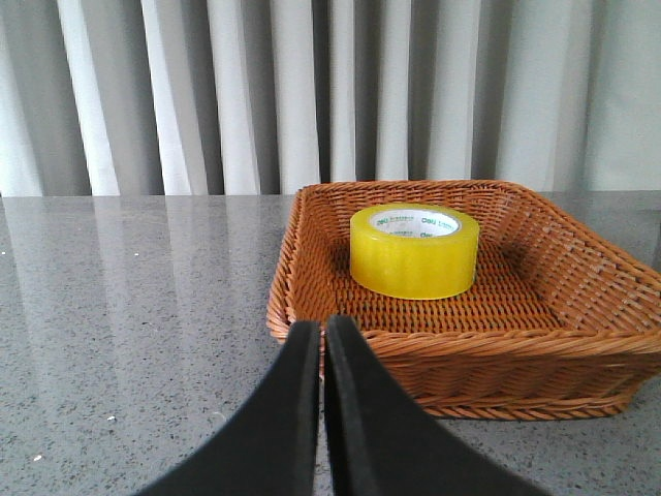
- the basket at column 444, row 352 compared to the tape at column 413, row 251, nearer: basket
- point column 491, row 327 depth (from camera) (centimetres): 38.0
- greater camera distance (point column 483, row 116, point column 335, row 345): point column 483, row 116
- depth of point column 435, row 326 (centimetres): 38.3
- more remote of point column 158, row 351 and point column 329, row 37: point column 329, row 37
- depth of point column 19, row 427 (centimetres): 29.9
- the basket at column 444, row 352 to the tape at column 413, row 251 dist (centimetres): 14.9
